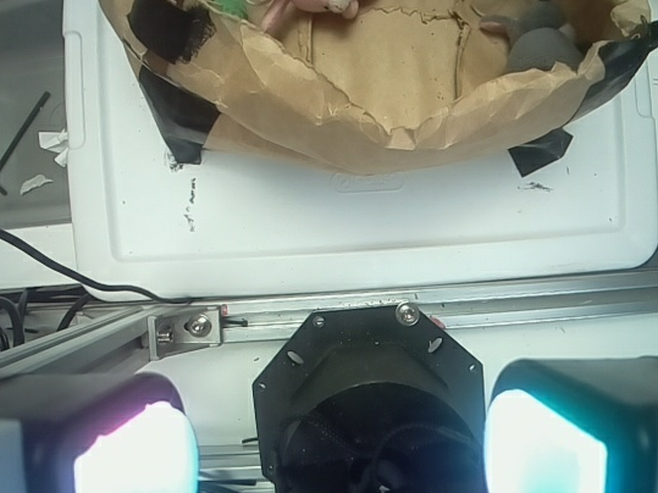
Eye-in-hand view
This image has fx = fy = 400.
Q: Depth to the spot at pixel [175, 167], please. Give it in centimetres. Use a full sentence.
A: The distance between the lens and the spot at pixel [175, 167] is 35.2cm.
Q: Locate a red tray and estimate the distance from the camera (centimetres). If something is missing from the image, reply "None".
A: None
Q: Is it more than 20cm from the camera to the aluminium rail at [466, 313]? If something is missing from the image, reply "None".
A: Yes
Q: Let me know whether the spot at pixel [195, 308] is farther from the camera than 70cm.
A: No
